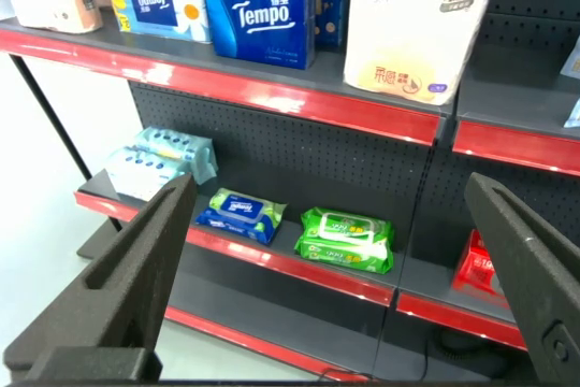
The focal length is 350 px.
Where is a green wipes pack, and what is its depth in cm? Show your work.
Pixel: (346, 239)
Endpoints: (303, 231), (390, 248)
Apparent size = √((390 - 303)² + (248 - 231)²) = 89 px
Actual size ≈ 17.7 cm
Distance from the camera = focal length · actual size / apparent size = 350 · 17.7 / 89 = 69.6 cm
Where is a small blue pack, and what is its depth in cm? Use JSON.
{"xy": [241, 211], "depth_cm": 76.6}
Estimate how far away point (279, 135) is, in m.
0.86
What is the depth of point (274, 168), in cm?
92.6
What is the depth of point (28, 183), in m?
1.58
